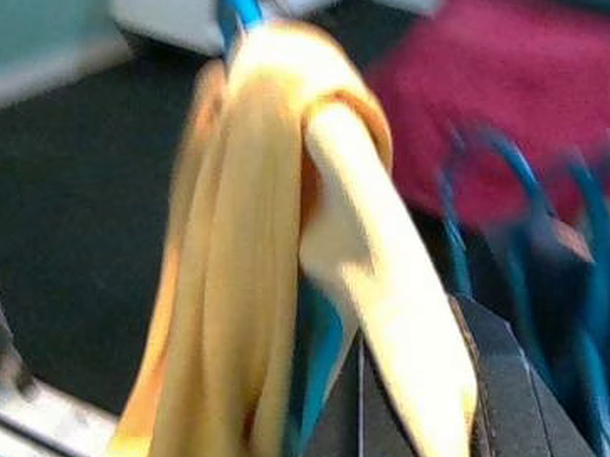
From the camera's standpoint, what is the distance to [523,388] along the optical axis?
0.076 m

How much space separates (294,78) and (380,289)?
3.8 cm

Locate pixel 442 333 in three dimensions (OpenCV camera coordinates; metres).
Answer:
(0.016, 0.012, 0.079)

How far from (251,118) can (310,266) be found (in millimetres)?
26

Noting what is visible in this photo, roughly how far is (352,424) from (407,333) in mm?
12

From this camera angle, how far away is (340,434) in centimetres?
7.3

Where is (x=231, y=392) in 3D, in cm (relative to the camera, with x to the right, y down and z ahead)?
(-1.5, 3.3, 14.0)

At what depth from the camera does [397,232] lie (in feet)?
0.301

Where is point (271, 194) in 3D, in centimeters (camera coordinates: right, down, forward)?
(-0.5, -0.6, 11.2)

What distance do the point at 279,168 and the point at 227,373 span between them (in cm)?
4.9

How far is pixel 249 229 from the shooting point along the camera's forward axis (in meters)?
0.118

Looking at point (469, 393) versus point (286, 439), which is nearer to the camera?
point (469, 393)

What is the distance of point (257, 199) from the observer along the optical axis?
0.114 m

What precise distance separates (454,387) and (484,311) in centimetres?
2.2

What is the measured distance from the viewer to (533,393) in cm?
7.6

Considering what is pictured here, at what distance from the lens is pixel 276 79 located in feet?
0.347

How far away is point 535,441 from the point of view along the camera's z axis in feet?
0.231

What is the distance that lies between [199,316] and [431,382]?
0.233ft

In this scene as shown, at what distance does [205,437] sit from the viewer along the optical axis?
14.8 centimetres
